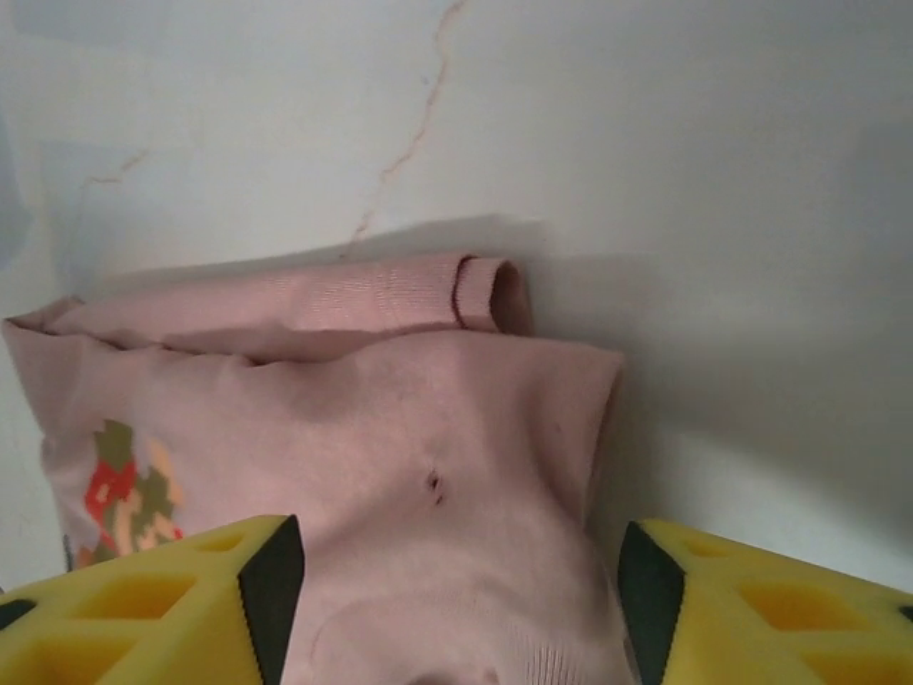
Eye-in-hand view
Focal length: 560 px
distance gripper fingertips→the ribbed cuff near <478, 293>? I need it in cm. 5.3 centimetres.
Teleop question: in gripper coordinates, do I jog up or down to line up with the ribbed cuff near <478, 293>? Up.
